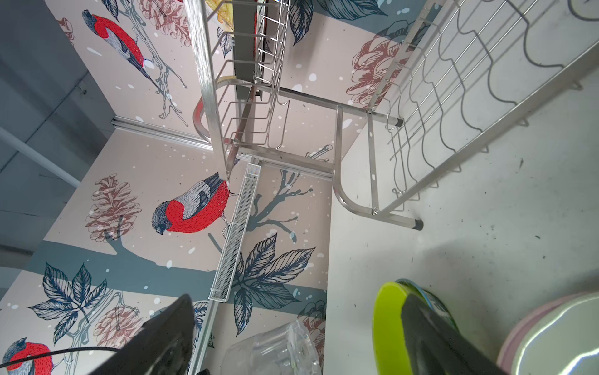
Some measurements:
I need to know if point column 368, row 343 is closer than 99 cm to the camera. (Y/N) Y
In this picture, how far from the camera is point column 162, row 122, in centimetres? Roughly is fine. 86 cm
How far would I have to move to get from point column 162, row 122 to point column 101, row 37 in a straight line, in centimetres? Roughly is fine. 30 cm
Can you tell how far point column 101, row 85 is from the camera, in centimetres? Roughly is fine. 76 cm
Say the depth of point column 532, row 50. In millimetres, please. 235 mm
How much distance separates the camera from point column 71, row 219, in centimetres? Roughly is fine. 71 cm
